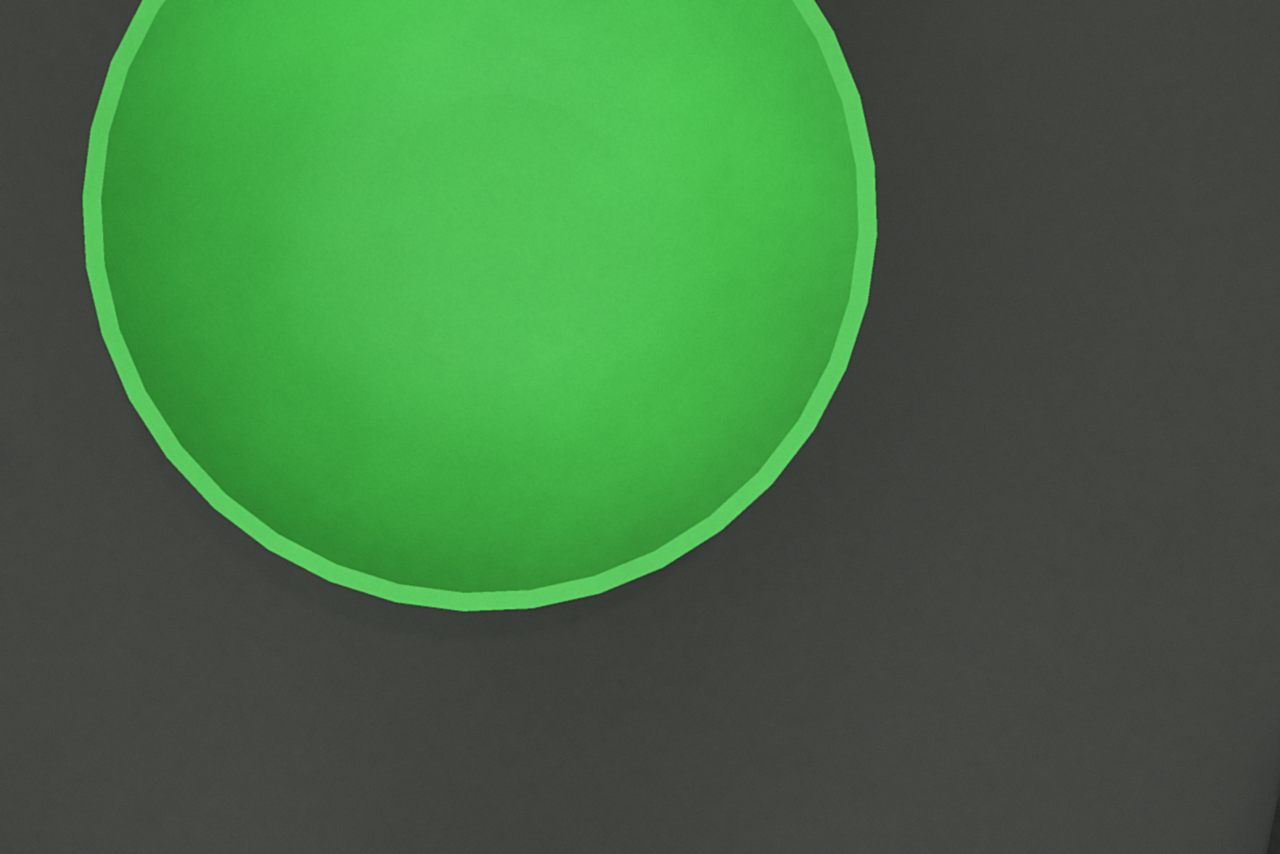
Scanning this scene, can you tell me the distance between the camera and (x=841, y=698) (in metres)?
0.345

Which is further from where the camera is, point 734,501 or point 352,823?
point 352,823

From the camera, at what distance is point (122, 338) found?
0.969 ft

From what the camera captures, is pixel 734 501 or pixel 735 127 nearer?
pixel 734 501

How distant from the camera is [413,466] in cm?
32.8

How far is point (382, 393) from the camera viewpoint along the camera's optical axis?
0.335 m

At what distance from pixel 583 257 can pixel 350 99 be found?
0.172ft

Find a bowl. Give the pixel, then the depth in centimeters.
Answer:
(480, 274), 33.7 centimeters

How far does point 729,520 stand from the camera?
297 millimetres

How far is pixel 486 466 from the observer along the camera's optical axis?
13.01 inches

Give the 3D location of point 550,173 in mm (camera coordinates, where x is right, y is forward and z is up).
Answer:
(-17, 336, 48)

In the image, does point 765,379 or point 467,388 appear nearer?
point 765,379

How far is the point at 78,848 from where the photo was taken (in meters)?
0.346

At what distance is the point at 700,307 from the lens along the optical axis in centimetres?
33.2

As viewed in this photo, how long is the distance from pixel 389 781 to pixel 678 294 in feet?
0.359

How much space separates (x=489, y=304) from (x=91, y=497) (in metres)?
0.086

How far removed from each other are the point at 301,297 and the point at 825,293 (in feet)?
0.325

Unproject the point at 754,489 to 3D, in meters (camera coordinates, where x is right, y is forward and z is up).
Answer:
(0.019, 0.297, -0.010)
